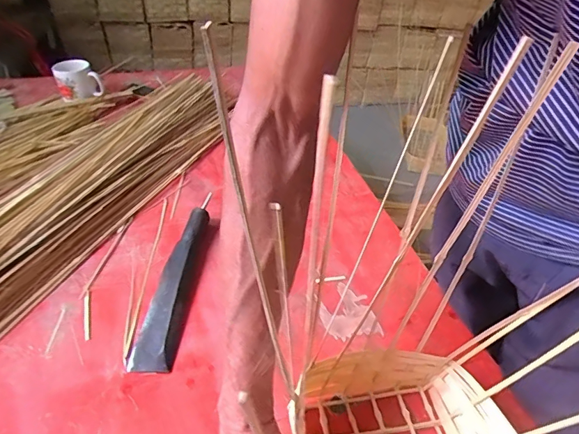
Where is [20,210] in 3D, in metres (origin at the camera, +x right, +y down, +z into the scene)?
(-0.409, -0.010, 0.628)

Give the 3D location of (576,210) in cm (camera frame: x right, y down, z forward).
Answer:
(22.5, -0.5, 32.3)

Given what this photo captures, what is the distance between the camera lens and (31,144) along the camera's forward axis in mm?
822

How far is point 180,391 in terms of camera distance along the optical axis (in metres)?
0.496

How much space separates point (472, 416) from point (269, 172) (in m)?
0.360

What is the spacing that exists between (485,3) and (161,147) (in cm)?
211.4

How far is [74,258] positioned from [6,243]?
88 millimetres

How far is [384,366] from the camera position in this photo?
481 millimetres

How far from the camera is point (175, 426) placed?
1.528 feet

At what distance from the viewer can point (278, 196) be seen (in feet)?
1.055

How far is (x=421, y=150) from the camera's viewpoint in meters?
1.785

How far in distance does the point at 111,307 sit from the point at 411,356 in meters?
0.399

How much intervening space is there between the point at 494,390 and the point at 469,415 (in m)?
0.046

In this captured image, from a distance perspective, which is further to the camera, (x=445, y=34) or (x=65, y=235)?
(x=445, y=34)

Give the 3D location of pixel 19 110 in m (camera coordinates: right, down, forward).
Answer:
(-0.618, -0.245, 0.944)

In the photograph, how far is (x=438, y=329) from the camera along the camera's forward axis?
0.619 meters

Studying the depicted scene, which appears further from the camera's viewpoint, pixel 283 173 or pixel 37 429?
pixel 37 429

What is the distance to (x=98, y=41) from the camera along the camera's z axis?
1767mm

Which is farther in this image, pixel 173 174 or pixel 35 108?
pixel 35 108

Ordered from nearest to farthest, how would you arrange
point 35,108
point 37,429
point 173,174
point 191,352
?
point 37,429
point 191,352
point 173,174
point 35,108

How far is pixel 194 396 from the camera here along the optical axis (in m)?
0.493

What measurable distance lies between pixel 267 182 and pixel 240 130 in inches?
1.77

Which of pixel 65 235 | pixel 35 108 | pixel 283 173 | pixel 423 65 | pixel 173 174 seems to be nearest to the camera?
pixel 283 173
